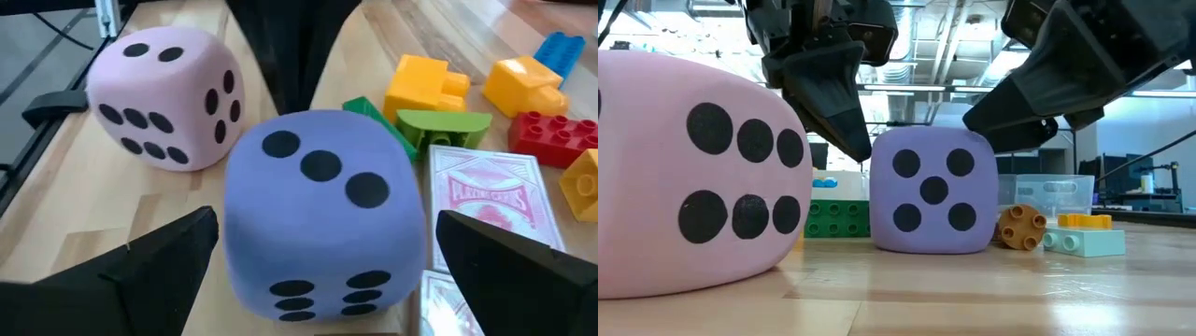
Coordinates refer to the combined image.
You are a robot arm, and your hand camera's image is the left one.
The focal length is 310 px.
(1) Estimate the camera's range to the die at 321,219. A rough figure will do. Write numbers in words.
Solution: four inches
